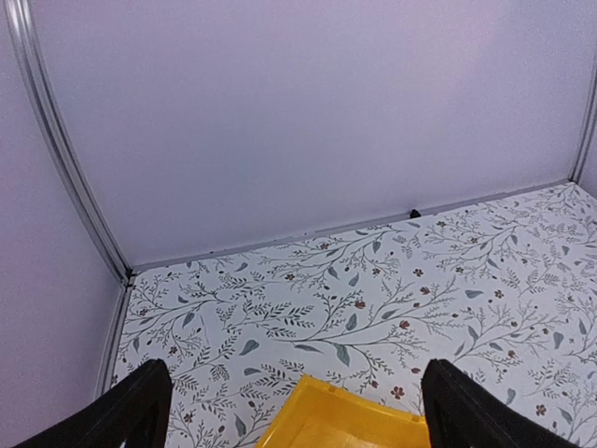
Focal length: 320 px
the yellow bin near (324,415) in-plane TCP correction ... Right 32 mm, down 249 mm.
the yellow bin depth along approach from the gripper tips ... 126 mm.
